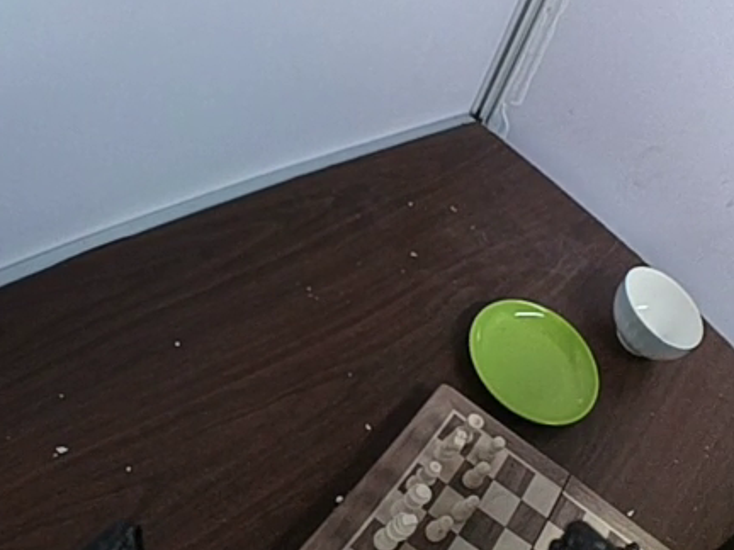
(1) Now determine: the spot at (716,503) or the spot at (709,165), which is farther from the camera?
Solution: spot at (709,165)
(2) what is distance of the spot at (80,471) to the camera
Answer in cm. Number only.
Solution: 37.6
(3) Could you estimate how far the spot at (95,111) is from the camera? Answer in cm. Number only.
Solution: 44.3
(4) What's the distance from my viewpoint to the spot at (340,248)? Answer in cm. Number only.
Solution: 60.8
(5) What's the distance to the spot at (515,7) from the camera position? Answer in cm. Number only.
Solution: 79.8
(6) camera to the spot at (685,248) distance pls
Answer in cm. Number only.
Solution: 78.1
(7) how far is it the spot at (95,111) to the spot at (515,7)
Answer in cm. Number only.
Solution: 64.4
